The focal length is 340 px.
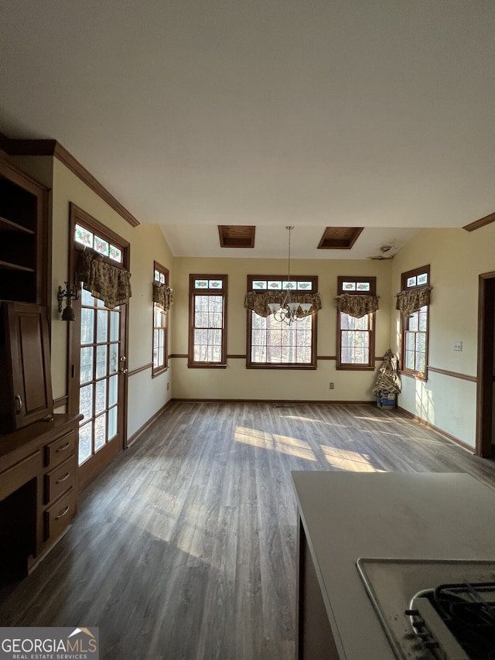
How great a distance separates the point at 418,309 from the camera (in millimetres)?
5488

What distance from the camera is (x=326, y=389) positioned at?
6.74 meters

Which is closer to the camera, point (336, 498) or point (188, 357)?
point (336, 498)

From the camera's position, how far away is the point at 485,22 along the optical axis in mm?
1440

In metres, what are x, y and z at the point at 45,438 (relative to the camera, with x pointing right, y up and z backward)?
(-1.23, -0.66, -2.06)

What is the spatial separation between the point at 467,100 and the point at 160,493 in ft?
11.8

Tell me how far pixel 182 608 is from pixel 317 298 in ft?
18.0

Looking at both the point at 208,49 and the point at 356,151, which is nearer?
the point at 208,49

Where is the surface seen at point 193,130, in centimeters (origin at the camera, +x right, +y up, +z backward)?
(-36, 132, -225)

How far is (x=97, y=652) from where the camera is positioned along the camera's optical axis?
155 cm

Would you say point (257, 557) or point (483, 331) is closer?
point (257, 557)

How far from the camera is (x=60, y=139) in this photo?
2404 millimetres

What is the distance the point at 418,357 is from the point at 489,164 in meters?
3.70

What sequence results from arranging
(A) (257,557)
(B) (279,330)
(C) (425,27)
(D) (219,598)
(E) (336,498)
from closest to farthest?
(E) (336,498), (C) (425,27), (D) (219,598), (A) (257,557), (B) (279,330)

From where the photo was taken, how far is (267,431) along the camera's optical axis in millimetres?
4949

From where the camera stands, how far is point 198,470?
3543 mm

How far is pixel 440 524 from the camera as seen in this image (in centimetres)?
107

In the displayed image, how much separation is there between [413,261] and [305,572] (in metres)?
5.68

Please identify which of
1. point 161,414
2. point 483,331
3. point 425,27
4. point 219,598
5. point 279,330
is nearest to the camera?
point 425,27

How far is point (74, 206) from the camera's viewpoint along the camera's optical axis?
276 centimetres

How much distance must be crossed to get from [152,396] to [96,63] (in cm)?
436

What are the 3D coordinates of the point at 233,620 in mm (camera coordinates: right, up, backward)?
(-70, -1492, -1744)

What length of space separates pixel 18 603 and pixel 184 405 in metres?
4.71
